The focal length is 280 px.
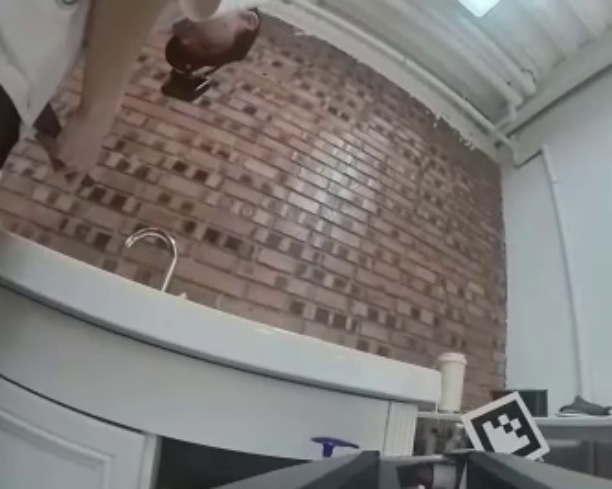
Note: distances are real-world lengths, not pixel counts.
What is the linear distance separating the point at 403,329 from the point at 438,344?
0.18 m

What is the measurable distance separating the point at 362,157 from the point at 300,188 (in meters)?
0.36

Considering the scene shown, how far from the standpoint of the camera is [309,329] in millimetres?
835

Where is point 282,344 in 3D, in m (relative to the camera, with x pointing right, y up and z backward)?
(-0.031, -0.109, -0.309)

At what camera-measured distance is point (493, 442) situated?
0.469ft

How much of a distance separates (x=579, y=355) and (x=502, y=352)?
0.39 m

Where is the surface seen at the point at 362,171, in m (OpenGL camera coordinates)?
(0.226, 0.313, -1.205)

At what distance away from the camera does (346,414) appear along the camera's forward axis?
31.2cm

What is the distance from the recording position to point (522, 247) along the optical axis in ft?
4.19

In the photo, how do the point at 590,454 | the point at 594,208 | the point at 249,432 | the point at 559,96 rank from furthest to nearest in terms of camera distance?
the point at 559,96, the point at 594,208, the point at 590,454, the point at 249,432

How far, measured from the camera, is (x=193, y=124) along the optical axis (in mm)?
1052

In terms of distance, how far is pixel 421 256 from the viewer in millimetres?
1111

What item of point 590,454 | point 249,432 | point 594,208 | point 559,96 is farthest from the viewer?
point 559,96

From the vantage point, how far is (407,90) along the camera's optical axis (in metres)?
1.66

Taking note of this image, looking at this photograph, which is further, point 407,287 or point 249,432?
point 407,287

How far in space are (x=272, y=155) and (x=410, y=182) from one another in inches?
24.69

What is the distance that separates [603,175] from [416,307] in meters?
1.26

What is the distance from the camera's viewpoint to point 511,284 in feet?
4.08

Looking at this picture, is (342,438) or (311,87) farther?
(311,87)

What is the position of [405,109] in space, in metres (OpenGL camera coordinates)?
(0.508, 0.804, -1.551)

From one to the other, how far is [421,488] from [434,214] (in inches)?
49.66

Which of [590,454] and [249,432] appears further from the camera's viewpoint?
[590,454]

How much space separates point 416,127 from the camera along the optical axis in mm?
1511
